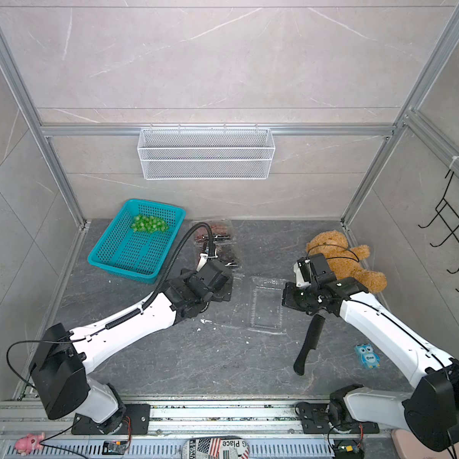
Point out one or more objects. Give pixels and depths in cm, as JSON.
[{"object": "white wire mesh shelf", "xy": [160, 158], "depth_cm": 95.5}, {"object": "black knife", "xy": [298, 367], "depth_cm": 83.8}, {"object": "green grape bunch", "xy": [147, 223], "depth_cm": 115.5}]
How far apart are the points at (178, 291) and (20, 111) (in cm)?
77.9
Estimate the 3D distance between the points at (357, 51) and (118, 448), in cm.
123.9
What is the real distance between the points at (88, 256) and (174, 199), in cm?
40.9
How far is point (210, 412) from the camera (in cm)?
77.9
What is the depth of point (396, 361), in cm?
47.5
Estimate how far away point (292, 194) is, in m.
1.17
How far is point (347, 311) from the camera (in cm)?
55.9
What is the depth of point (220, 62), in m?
0.79
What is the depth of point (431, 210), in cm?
83.0
